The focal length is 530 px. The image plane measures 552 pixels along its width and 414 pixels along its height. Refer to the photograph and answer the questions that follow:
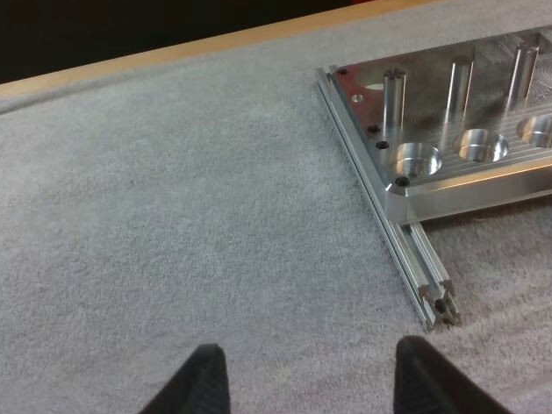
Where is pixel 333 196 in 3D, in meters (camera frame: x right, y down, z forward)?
(0.051, -0.009, 0.470)

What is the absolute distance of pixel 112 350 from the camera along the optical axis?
0.384 metres

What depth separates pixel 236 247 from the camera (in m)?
0.440

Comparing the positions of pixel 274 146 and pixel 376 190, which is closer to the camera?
pixel 376 190

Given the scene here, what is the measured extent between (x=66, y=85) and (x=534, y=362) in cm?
58.4

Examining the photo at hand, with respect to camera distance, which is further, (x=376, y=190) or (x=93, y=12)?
(x=93, y=12)

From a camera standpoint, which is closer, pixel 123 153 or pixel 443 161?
pixel 443 161

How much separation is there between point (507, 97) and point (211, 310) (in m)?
0.298

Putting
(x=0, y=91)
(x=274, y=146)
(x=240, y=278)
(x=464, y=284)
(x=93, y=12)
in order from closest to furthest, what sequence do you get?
1. (x=464, y=284)
2. (x=240, y=278)
3. (x=274, y=146)
4. (x=0, y=91)
5. (x=93, y=12)

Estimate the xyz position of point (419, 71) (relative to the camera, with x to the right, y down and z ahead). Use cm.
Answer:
(13.1, -12.4, 49.2)

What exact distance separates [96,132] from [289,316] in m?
0.324

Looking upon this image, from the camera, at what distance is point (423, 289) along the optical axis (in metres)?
0.365

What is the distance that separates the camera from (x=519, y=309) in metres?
0.368

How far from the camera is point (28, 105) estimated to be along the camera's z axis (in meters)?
0.640

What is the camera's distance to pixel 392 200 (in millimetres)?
392

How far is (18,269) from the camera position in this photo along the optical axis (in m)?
0.451

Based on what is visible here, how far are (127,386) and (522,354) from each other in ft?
0.858

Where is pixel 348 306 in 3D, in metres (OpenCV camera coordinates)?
(0.053, 0.072, 0.386)

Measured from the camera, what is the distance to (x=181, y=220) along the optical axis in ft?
1.544

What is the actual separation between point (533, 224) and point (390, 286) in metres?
0.130

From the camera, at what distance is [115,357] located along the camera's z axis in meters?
0.379

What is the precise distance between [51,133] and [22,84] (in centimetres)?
13.5

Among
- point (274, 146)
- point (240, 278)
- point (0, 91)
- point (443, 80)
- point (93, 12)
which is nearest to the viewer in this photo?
point (240, 278)
